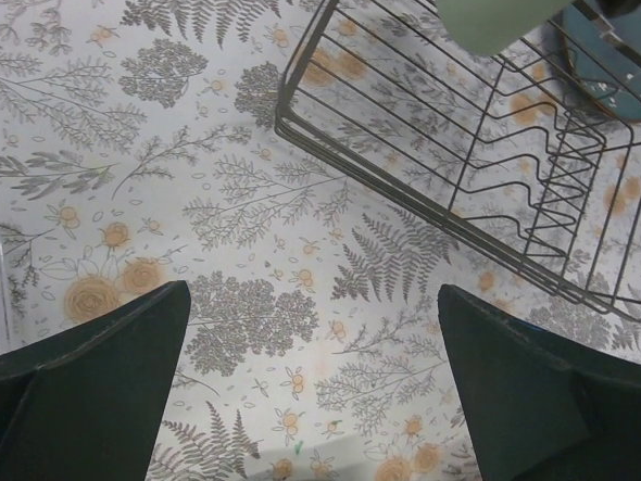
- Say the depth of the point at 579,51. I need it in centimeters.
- The depth is 52.0 centimeters.
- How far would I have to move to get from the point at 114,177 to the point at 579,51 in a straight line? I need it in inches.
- It's about 21.5 inches.
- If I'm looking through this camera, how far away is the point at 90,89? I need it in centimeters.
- It's 34.0 centimeters away.
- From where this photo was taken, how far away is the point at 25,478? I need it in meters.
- Roughly 0.070 meters from the viewpoint.
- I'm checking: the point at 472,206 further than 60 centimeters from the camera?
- no
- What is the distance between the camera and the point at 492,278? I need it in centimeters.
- Somewhere near 47.5 centimeters.
